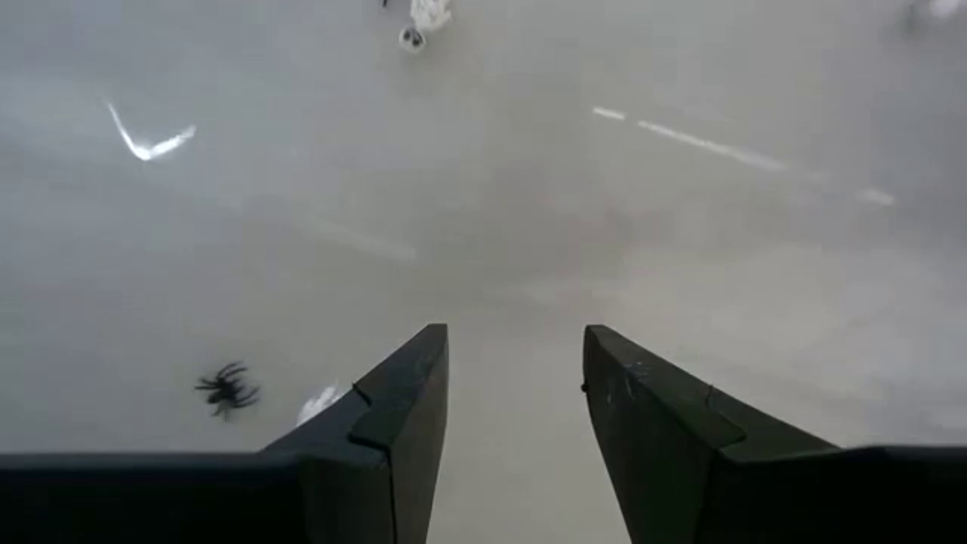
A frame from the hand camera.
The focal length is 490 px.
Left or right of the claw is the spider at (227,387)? left
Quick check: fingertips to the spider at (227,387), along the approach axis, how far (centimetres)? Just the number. 12.2
